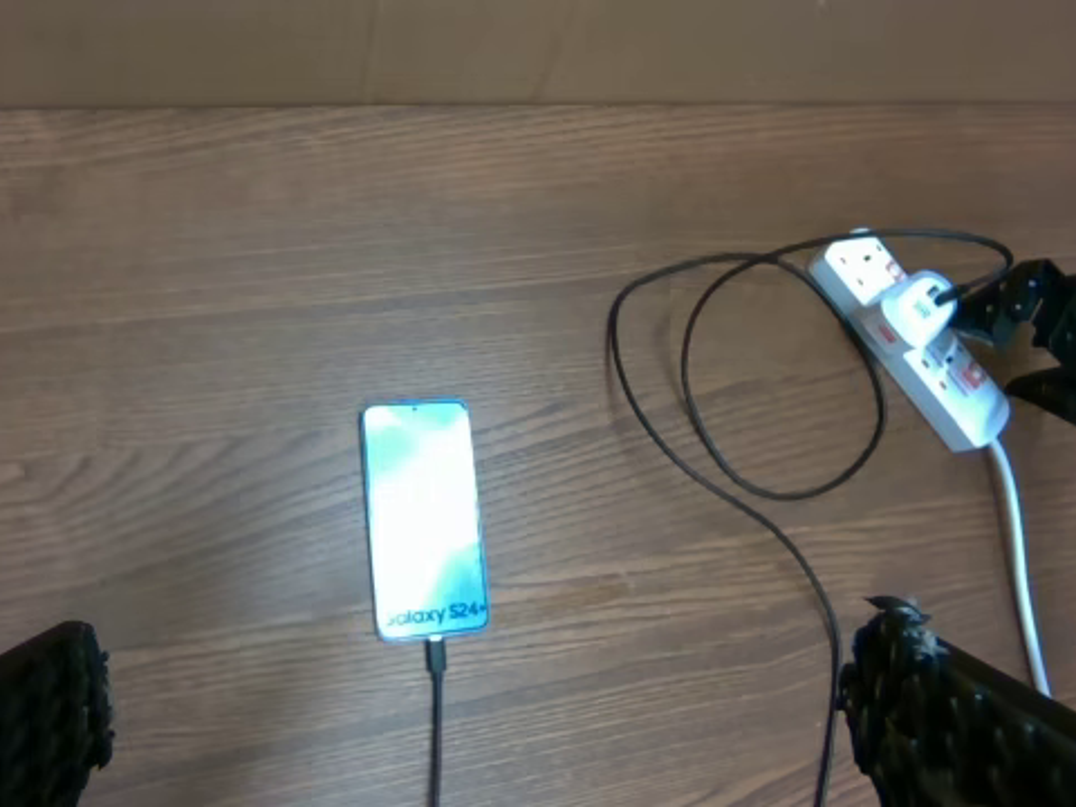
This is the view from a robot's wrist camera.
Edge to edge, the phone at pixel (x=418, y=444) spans eight centimetres.
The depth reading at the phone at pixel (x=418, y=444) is fifty-one centimetres.
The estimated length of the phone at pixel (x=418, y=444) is sixteen centimetres.
